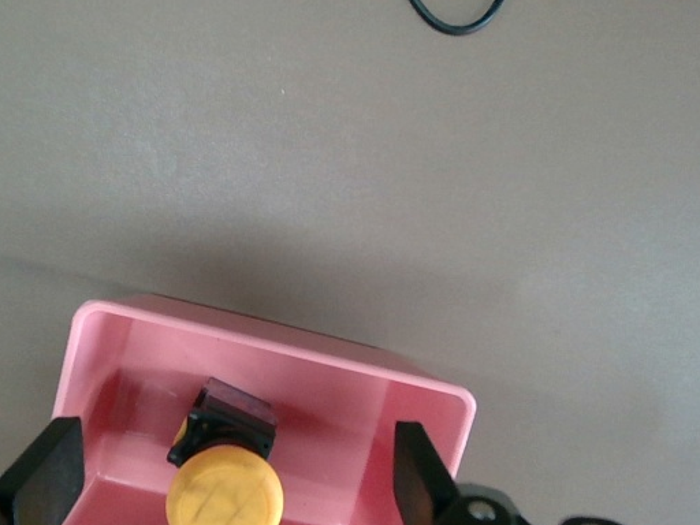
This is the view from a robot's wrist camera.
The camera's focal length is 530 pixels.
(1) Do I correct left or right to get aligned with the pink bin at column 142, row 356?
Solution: left
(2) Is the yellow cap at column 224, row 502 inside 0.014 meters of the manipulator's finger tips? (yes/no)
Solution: no
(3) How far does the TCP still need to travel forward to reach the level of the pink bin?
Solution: 0.084 meters
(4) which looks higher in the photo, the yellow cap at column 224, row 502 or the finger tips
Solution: the finger tips
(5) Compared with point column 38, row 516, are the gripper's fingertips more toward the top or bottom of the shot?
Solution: top
